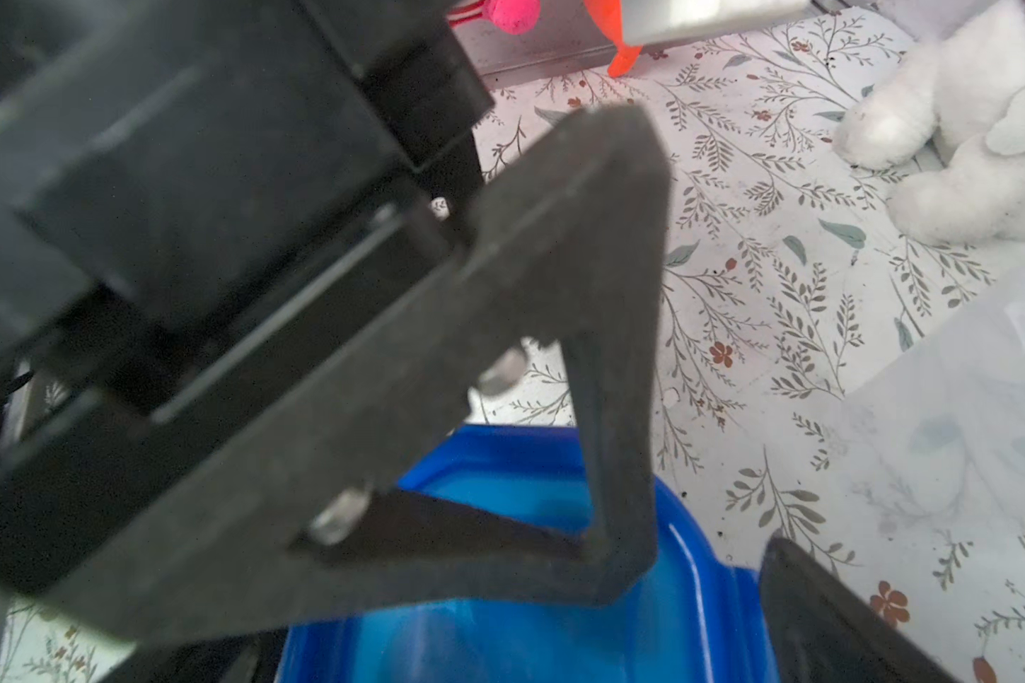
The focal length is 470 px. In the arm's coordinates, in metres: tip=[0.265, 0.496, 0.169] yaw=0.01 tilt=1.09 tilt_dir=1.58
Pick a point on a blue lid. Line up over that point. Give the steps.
Blue lid: pixel (432, 681)
Where the gripper would land: (530, 619)
Offset right in the image ≈ -0.020 m
Offset up in the image ≈ -0.018 m
Image right, in the arm's axes = (cos(yaw), sin(yaw)) = (cos(0.01), sin(0.01)) = (1.000, 0.010)
Image up, in the arm's axes = (-sin(yaw), cos(yaw)) = (-0.010, 1.000)
Move = offset right × image right + offset up × image up = -0.020 × (1.000, 0.010) + (-0.018) × (-0.010, 1.000) = (-0.020, -0.018) m
Target = tip + move = (0.265, 0.496) + (-0.020, -0.018) = (0.245, 0.478) m
Distance to move = √((-0.020)² + (-0.018)²) = 0.027 m
Lined up to begin with (within 0.02 m)? 0.027 ≥ 0.02, so no
